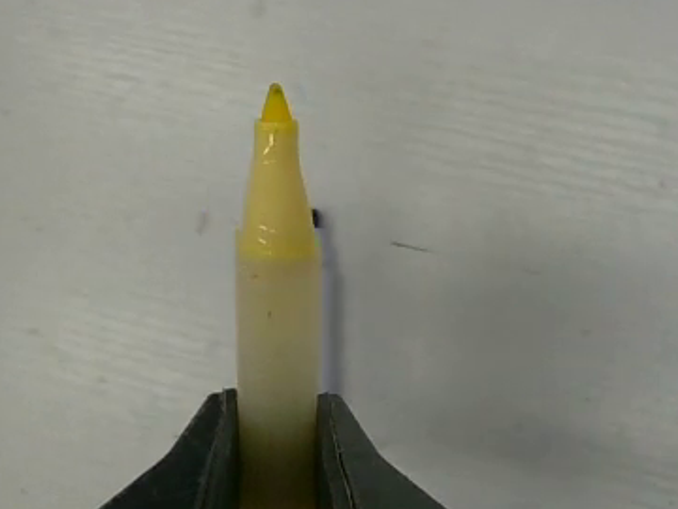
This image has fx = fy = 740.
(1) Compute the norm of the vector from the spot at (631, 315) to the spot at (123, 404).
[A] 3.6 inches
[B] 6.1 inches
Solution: B
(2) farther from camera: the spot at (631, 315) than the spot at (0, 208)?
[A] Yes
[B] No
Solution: B
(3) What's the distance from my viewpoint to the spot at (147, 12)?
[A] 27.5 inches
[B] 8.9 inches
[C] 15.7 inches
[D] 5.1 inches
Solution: B
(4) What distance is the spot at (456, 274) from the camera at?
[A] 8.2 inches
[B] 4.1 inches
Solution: A
